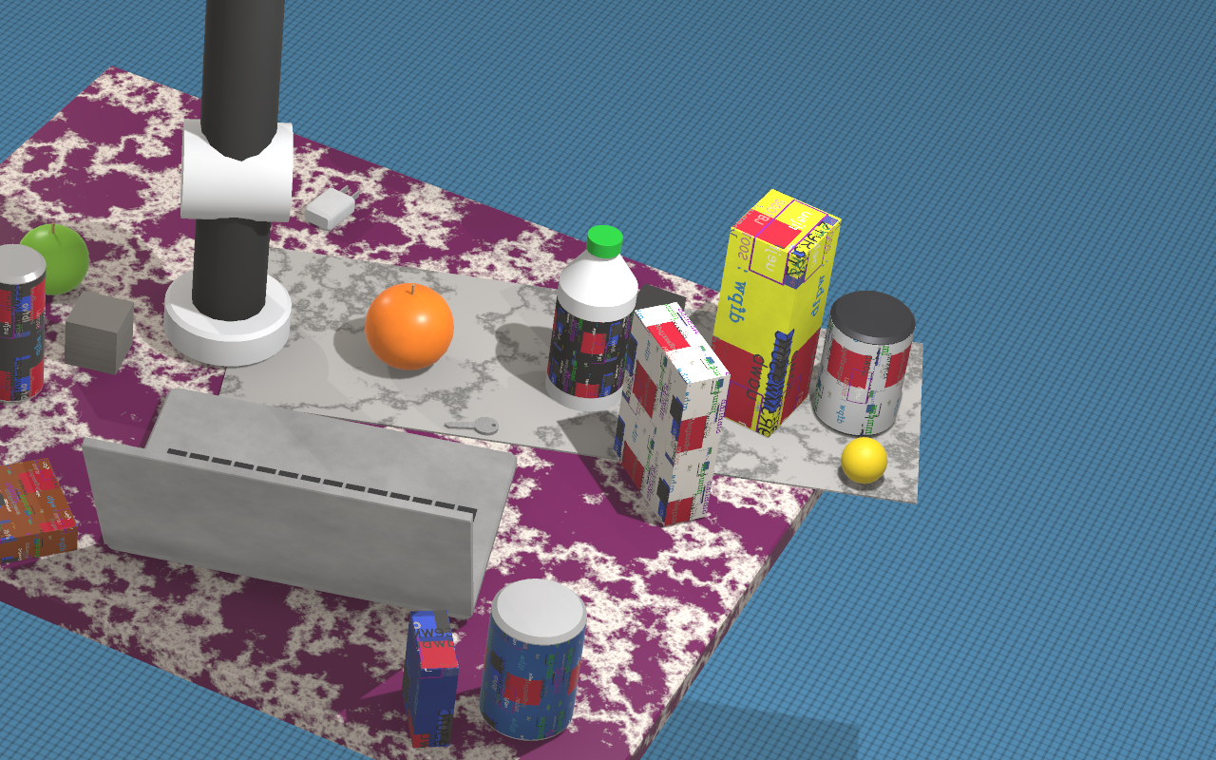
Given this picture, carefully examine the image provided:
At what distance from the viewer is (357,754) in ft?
12.858

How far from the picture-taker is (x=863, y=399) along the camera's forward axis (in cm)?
310.1

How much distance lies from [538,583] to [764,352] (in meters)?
0.394

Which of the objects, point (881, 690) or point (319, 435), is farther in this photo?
point (881, 690)

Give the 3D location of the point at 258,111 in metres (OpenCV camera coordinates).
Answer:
(-0.289, -0.222, 2.982)

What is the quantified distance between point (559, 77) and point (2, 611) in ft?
4.352

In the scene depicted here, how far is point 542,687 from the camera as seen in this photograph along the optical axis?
2755mm

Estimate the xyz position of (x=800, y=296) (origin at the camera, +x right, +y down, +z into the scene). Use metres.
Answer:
(0.162, -0.070, 3.034)

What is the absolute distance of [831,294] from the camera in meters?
4.671

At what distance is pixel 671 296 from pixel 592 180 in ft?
5.313

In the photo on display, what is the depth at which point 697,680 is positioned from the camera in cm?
407.3

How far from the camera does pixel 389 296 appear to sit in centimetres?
310.1

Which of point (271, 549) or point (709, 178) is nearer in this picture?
point (271, 549)

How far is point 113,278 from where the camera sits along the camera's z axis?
318.9 centimetres

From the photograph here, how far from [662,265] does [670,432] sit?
68.06 inches

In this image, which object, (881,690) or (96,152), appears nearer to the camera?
(96,152)

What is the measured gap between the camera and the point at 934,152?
16.255 ft
